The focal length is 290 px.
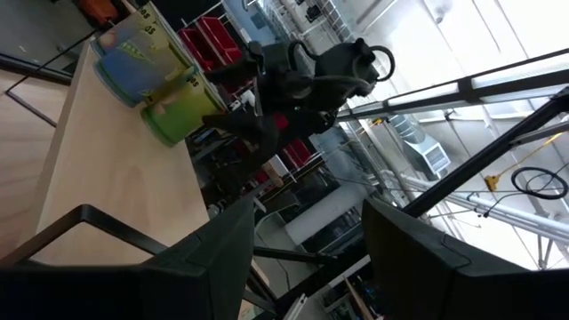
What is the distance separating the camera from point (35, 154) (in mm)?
377

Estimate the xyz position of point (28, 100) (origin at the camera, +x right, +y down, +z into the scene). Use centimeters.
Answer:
(-39.2, -9.4, 43.3)

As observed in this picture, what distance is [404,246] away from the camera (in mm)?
76

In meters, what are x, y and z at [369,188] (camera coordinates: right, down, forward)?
(1.350, 0.407, 4.678)

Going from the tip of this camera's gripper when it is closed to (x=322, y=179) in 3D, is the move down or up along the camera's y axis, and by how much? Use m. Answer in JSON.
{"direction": "down", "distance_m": 0.240}

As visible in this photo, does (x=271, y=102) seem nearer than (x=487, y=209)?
Yes

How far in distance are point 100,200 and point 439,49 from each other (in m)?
3.622

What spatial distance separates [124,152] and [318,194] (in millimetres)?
4463

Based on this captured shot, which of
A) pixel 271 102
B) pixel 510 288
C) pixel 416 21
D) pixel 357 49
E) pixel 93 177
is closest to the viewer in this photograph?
pixel 510 288

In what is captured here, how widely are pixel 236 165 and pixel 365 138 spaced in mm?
4085

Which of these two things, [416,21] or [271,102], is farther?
[416,21]

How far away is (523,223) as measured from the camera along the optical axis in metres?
2.987

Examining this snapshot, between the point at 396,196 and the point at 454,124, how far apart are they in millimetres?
1523

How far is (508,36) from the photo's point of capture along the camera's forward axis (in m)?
2.428

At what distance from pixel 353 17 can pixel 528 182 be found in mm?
2758

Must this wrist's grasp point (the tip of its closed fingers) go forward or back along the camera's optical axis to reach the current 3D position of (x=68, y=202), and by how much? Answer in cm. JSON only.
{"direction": "forward", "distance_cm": 6.1}

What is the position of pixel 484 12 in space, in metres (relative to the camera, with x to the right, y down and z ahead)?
(1.735, -1.316, 2.496)

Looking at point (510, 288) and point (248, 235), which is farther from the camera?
point (248, 235)

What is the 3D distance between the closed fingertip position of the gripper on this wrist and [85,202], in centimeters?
15.8

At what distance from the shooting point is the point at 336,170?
15.140 ft

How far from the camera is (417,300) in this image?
0.071m

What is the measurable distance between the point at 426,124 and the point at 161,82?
13.850ft

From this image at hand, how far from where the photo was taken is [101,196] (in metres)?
0.202

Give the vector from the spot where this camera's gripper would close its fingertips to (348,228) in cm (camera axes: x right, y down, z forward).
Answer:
(101.6, 107.6, 467.2)

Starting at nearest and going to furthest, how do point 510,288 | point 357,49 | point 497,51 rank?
point 510,288
point 357,49
point 497,51

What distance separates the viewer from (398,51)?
3610mm

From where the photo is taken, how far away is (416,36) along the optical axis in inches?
127.34
